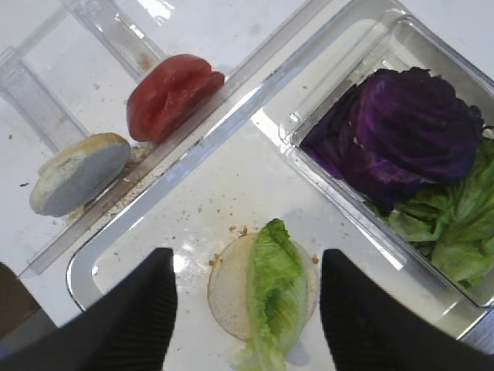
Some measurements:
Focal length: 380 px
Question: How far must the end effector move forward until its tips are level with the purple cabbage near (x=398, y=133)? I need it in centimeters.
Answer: roughly 17.9 cm

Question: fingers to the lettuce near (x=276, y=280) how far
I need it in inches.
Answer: roughly 6.4 in

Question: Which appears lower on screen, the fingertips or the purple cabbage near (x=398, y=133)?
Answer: the fingertips

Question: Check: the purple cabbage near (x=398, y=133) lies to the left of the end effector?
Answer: no

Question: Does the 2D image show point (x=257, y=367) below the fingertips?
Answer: yes

